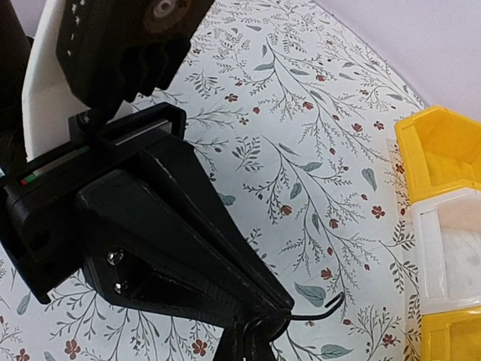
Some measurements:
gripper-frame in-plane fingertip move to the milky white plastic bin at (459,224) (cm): right 26.9 and down 6.8
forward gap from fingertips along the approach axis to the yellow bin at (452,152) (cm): 26.6
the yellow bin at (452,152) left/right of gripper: right
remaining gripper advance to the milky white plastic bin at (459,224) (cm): 17.0
